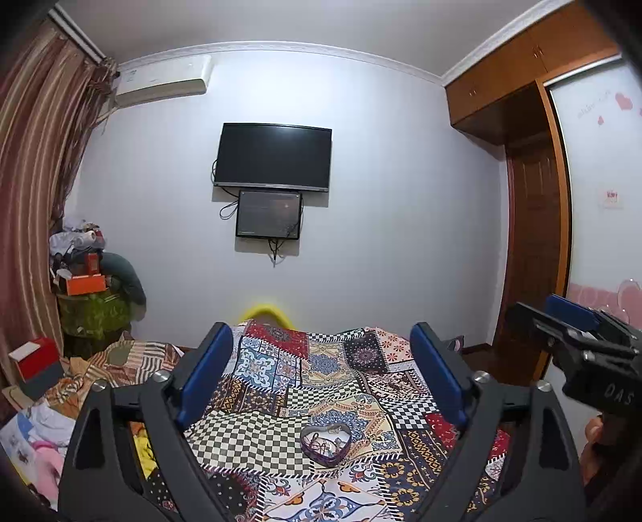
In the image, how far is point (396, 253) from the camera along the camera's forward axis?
168.6 cm

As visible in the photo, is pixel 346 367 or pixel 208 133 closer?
pixel 346 367

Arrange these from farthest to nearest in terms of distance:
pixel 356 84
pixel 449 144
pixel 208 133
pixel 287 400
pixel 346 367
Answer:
pixel 449 144, pixel 356 84, pixel 208 133, pixel 346 367, pixel 287 400

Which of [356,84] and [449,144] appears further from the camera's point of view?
[449,144]

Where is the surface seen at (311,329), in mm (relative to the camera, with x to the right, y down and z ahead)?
(-71, 479, 1630)

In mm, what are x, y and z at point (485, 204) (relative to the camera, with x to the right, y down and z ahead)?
(1450, -478, 1807)

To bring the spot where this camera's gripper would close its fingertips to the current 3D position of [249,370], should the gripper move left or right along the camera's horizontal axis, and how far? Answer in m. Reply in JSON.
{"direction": "left", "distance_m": 0.209}

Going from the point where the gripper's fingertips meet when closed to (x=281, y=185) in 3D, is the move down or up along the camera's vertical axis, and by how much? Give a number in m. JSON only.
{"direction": "up", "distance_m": 0.481}

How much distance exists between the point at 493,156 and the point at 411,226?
1271 millimetres

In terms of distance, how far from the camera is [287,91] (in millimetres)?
1454

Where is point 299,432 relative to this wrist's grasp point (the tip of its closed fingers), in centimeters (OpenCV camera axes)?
(-4.8, 32.9, 29.4)

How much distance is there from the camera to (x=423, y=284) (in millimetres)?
1748

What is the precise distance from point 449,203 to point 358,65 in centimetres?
133.9

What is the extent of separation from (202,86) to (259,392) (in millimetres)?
1866

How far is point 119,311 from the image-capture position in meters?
1.203

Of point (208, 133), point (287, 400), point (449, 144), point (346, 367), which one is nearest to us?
point (287, 400)

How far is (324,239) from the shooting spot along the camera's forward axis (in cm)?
159.2

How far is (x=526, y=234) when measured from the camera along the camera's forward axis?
1.562m

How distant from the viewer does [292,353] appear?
0.814m

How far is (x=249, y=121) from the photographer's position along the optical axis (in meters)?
1.436

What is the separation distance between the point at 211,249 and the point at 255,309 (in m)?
0.477

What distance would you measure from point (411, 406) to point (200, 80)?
2.043 metres

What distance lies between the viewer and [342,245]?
161.5 centimetres

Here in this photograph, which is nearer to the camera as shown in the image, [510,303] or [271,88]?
[271,88]

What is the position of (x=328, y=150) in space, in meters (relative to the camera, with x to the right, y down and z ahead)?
(0.044, -0.698, 1.483)

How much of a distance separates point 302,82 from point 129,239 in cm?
167.6

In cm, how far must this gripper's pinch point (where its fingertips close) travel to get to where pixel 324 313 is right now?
154.3
